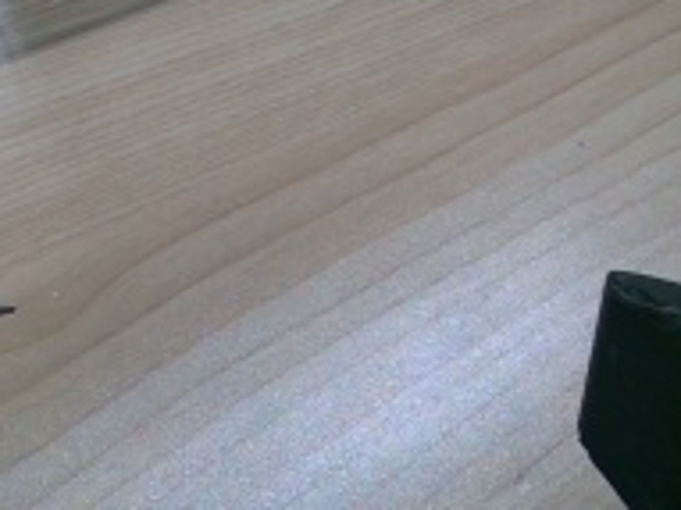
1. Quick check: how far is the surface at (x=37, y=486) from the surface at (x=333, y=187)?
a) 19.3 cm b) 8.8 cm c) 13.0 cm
b
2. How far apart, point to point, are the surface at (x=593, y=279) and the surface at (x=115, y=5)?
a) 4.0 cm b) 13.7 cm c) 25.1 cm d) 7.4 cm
b
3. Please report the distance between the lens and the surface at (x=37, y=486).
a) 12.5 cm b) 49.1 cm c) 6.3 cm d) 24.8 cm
a
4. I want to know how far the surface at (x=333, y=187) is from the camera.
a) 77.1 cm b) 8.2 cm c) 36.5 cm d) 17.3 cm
d
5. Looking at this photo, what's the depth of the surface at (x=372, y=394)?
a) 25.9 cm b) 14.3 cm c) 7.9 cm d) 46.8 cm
b
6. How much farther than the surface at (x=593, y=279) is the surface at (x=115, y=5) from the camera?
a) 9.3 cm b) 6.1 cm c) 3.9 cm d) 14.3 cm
c
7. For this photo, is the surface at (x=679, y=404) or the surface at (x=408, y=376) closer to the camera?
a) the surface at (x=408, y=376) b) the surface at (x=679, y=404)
b
